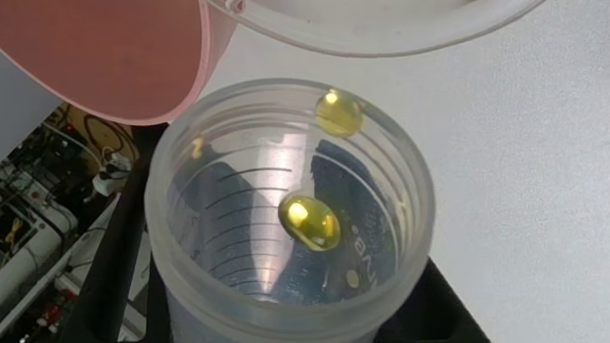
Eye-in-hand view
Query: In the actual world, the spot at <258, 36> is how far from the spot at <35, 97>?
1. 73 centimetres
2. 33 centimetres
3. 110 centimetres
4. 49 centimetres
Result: 4. 49 centimetres
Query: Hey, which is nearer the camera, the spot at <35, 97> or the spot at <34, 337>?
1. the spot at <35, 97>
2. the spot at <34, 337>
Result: 1. the spot at <35, 97>
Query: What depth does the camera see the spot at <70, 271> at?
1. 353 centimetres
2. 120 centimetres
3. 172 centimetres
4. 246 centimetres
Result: 4. 246 centimetres
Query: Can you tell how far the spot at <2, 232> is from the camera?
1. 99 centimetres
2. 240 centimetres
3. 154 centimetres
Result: 2. 240 centimetres
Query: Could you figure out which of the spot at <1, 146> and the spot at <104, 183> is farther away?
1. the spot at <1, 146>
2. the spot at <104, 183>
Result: 2. the spot at <104, 183>
